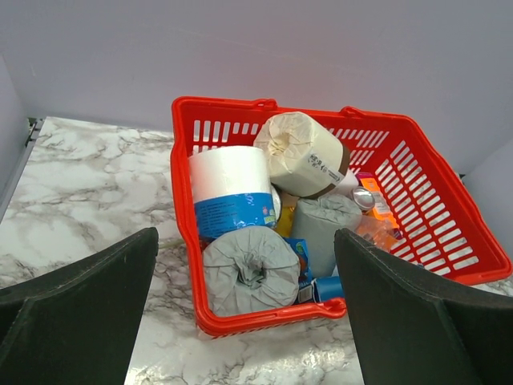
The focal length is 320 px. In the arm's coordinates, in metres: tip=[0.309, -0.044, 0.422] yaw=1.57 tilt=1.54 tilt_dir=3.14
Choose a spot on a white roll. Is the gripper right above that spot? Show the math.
White roll: at (303, 152)
Where the gripper would land: (175, 374)
Gap right in the image ≈ 0.114 m
Gap up in the image ≈ 0.238 m
Image right, in the arm's axes = (cos(yaw), sin(yaw)) = (cos(1.57), sin(1.57)) = (0.001, 1.000)
Image up, in the arm's axes = (-sin(yaw), cos(yaw)) = (-1.000, 0.001)
Move = gap right × image right + gap up × image up = 0.114 × (0.001, 1.000) + 0.238 × (-1.000, 0.001) = (-0.238, 0.114) m
New position = tip + move = (0.309, -0.044) + (-0.238, 0.114) = (0.071, 0.070) m
Length of the move = √((-0.238)² + 0.114²) = 0.264 m
Lined up (within 0.02 m)? 0.264 ≥ 0.02, so no
